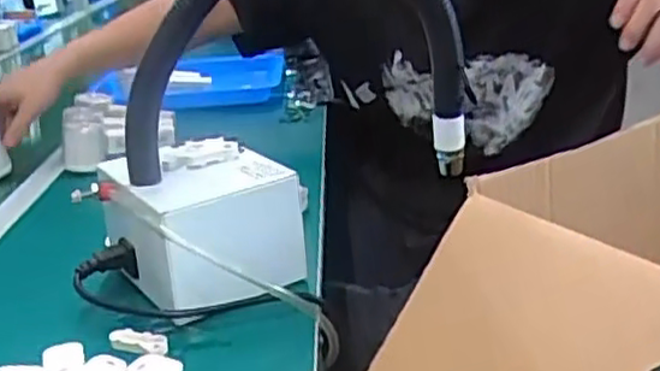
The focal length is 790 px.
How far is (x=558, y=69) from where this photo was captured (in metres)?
0.901

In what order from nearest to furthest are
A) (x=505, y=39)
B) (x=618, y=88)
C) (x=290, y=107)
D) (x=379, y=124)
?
(x=505, y=39) → (x=618, y=88) → (x=379, y=124) → (x=290, y=107)

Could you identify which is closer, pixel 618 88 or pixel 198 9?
pixel 198 9

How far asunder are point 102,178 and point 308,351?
0.796 feet

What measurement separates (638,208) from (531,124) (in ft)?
0.828

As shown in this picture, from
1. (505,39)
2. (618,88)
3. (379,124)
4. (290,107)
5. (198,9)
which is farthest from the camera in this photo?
(290,107)

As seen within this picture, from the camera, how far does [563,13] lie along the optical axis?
0.818m

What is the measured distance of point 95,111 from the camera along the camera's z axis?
1.087 m

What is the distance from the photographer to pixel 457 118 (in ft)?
2.218

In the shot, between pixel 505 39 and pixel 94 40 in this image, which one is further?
pixel 94 40

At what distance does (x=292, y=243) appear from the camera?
676 mm

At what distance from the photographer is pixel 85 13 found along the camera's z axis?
244.9 centimetres

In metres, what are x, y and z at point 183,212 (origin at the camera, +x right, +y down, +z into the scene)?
(-0.113, 0.021, 0.612)

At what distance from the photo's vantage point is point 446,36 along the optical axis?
64.3 cm

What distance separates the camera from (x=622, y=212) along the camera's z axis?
709 millimetres

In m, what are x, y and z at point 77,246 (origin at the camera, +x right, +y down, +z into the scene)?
(-0.270, 0.065, 0.845)

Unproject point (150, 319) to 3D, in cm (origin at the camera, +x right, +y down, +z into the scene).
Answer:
(-14.5, 10.8, 64.3)

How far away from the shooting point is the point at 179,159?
0.690 meters

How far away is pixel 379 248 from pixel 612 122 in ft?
1.095

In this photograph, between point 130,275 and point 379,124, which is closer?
point 130,275

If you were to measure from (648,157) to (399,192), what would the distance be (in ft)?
1.468

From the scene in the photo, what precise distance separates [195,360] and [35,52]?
1797 millimetres

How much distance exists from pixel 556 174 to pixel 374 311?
0.297m
